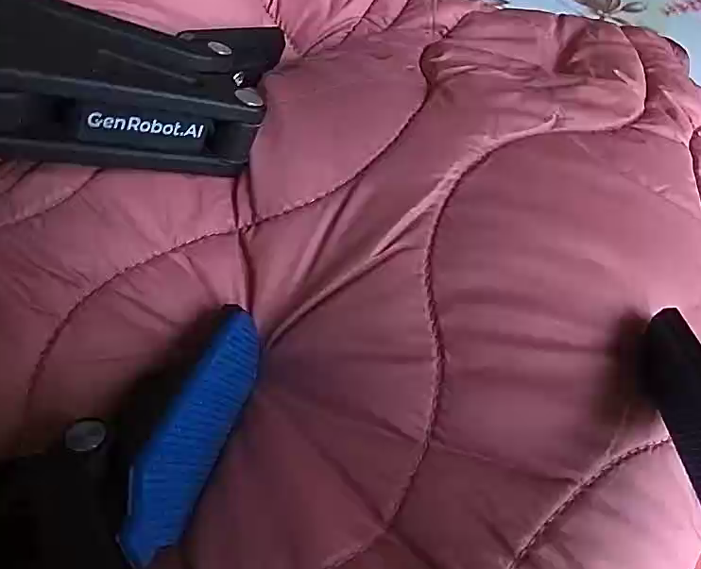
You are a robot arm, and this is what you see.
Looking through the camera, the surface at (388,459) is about 11 centimetres away.
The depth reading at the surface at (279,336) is 12 centimetres.
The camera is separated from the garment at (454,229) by 12 centimetres.
